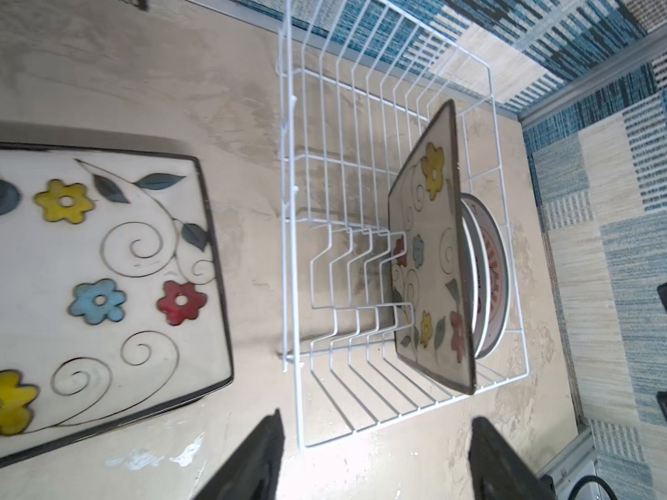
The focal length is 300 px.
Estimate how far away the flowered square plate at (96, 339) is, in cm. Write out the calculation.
Actual size ≈ 21.1 cm
Opposite edges: (95, 150), (95, 433)
Size in the image = 433 − 150 = 283 px
Distance = focal length × actual size ÷ size in the image = 300 × 21.1 ÷ 283 = 22.4 cm
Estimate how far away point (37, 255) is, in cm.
22.8
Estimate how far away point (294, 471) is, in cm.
33.6
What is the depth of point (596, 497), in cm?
67.6
